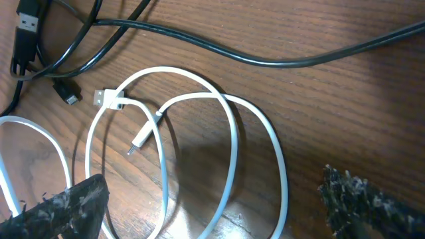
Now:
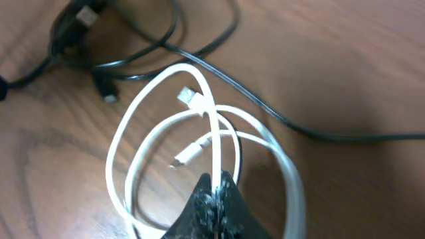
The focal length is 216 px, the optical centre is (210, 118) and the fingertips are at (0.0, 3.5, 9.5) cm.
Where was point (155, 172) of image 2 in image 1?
[123, 161]
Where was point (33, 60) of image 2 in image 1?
[13, 85]
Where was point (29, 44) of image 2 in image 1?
[7, 71]
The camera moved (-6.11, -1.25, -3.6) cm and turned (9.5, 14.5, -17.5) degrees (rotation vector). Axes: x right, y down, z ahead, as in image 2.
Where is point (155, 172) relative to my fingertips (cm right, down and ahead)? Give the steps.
Same point in image 1: (123, 161)
Lens distortion: small
Corrected for the turn = (123, 161) rotated by (-9.5, -14.5, 17.5) degrees = (28, 166)
Parallax in x = 28 - 155 = -127 px
Pixels from centre = 28 - 210 = -182 px
Depth = (focal length × move right - pixels from centre × move ahead) / parallax = (216 × (-6.11) - (-182) × (-3.6)) / (-127) = (-1319.76 - 655.2) / (-127) = -1974.96 / (-127) = 15.6 cm
Right of the camera = (x - centre x) × depth / focal length = (155 - 210) × 15.6 / 216 = -4.0 cm
Down from the camera = (y - centre y) × depth / focal length = (172 - 118) × 15.6 / 216 = 3.9 cm
Offset = (right, down, depth) - fingertips = (-4.0, 3.9, 15.6) - (0.0, 3.5, 9.5) = (-4.0, 0.4, 6.1) cm
If I closed now, would that point be between the fingertips? no
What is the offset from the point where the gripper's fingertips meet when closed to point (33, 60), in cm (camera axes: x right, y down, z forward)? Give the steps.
Same point in image 1: (13, 85)
Lens distortion: small
Corrected for the turn = (13, 85) rotated by (-9.5, -14.5, 17.5) degrees = (-85, 33)
Parallax in x = -85 - 33 = -118 px
Pixels from centre = -85 - 210 = -295 px
Depth = (focal length × move right - pixels from centre × move ahead) / parallax = (216 × (-6.11) - (-295) × (-3.6)) / (-118) = (-1319.76 - 1062) / (-118) = -2381.76 / (-118) = 20.2 cm
Right of the camera ≈ -16.8 cm
Down from the camera ≈ -5.5 cm
Offset = (right, down, depth) - fingertips = (-16.8, -5.5, 20.2) - (0.0, 3.5, 9.5) = (-16.8, -9.0, 10.7) cm
If I closed now, would that point be between the fingertips? no
